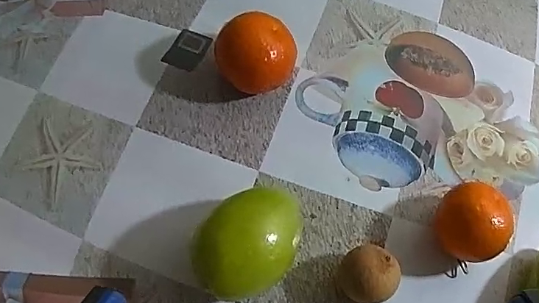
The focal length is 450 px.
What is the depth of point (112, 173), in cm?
20.1
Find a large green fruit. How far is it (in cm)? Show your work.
Position in the image: (249, 238)
Edges: (192, 261), (301, 225)
Apparent size = √((301 - 192)² + (261 - 225)²) = 115 px
Physical size ≈ 4.5 cm
Distance from the camera = focal length · physical size / apparent size = 450 · 4.5 / 115 = 17.6 cm
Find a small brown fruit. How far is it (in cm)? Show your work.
Position in the image: (367, 275)
Edges: (352, 299), (386, 251)
Apparent size = √((386 - 352)² + (299 - 251)²) = 59 px
Physical size ≈ 2.4 cm
Distance from the camera = focal length · physical size / apparent size = 450 · 2.4 / 59 = 18.3 cm
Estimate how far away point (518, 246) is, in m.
0.208
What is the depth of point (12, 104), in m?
0.208
